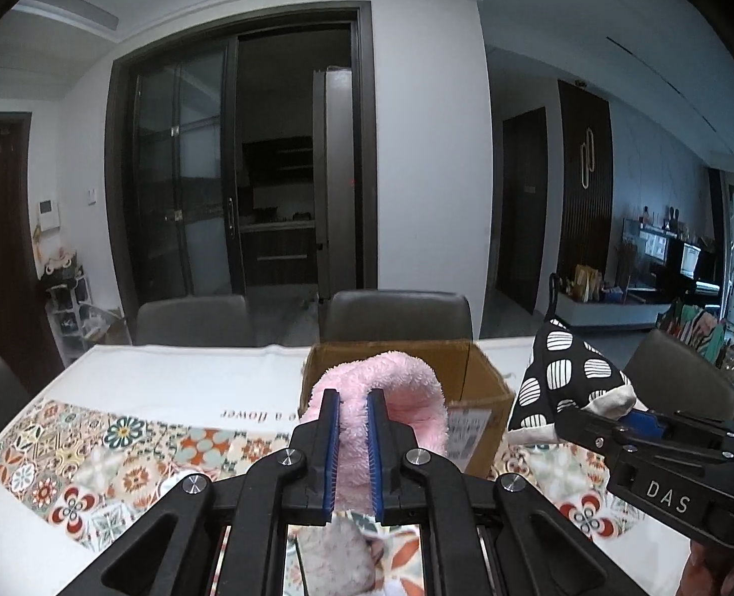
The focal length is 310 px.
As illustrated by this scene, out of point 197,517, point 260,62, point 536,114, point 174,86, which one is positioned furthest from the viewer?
point 260,62

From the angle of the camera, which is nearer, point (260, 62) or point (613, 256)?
point (613, 256)

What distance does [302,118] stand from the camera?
9.892 ft

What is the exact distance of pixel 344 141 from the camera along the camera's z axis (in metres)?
1.442

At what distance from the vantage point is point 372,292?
31.06 inches

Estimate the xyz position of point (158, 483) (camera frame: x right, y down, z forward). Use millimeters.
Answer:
(-299, 262, 306)

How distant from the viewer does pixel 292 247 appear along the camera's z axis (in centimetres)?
332.3

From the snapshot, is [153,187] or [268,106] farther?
[268,106]

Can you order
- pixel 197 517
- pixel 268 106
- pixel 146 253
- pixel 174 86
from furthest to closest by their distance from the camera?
1. pixel 268 106
2. pixel 146 253
3. pixel 174 86
4. pixel 197 517

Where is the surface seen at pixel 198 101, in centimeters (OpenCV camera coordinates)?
(-88.9, -109.5, 123.7)

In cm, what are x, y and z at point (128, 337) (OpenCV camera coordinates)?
(-147.5, 21.5, 147.9)

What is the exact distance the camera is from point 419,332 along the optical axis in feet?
2.491

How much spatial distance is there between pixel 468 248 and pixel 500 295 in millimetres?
2126

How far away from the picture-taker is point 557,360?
160 millimetres

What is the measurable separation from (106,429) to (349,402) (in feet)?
1.901

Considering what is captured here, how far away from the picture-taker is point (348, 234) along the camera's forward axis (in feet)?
5.228

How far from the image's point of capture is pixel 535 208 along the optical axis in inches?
104.09

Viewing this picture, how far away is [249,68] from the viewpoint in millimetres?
2554

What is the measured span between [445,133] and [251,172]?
8.948 feet

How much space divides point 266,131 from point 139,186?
6.940 feet

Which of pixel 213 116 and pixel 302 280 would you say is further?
pixel 302 280

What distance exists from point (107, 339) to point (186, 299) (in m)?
1.180

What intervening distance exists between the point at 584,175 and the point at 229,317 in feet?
9.085
